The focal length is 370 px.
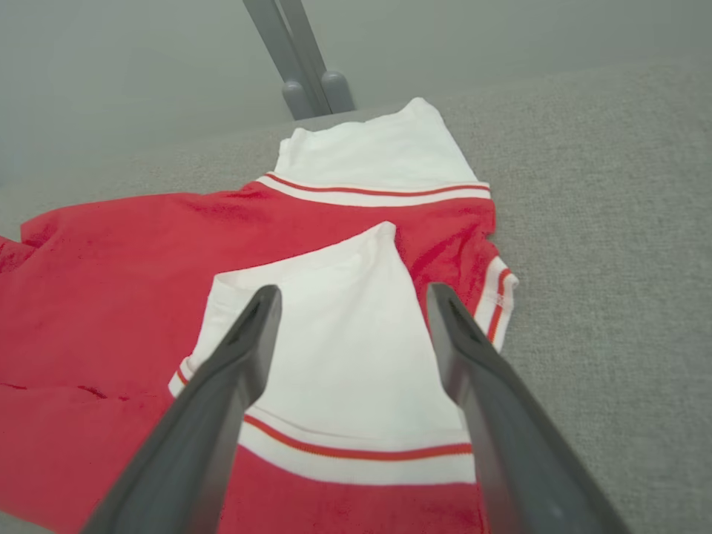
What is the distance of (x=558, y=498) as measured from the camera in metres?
0.057

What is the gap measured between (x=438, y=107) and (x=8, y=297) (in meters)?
0.378

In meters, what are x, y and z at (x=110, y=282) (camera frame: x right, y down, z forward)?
(-0.179, 0.012, 0.257)

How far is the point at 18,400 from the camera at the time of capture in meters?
0.213

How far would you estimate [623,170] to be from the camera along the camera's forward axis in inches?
8.42

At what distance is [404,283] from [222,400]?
0.433 feet

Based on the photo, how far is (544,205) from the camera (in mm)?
213

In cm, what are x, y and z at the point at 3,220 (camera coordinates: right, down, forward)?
(-40.2, -5.3, 38.7)

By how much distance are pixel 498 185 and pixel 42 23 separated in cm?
73.1

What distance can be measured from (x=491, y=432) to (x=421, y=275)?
13.3 centimetres

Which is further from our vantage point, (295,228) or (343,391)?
(295,228)

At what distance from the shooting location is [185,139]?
718 mm

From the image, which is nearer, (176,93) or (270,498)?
(270,498)

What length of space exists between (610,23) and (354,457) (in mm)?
599

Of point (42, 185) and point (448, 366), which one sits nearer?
point (448, 366)

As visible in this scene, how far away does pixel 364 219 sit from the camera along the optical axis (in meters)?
0.231

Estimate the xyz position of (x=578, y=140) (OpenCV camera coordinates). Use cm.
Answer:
(13.9, -7.9, 23.4)

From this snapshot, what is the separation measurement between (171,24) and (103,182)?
0.315 m

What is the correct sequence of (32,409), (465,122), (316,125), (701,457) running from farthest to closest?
(316,125) → (465,122) → (32,409) → (701,457)

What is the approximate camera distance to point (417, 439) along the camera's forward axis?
0.152 meters

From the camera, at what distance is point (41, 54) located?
0.572 meters

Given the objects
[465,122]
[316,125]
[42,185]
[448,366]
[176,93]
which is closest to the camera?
[448,366]

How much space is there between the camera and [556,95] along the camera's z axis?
0.263 meters
